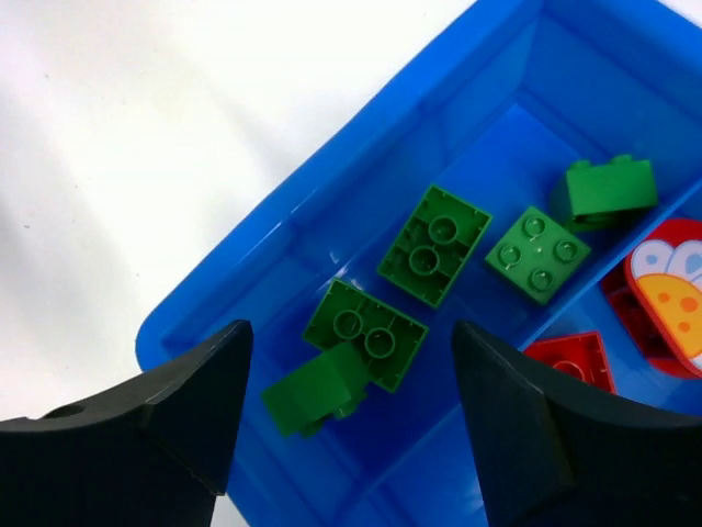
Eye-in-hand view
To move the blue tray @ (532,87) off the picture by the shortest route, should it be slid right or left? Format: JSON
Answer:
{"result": "right"}
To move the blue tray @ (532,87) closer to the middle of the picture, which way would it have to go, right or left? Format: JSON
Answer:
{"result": "left"}
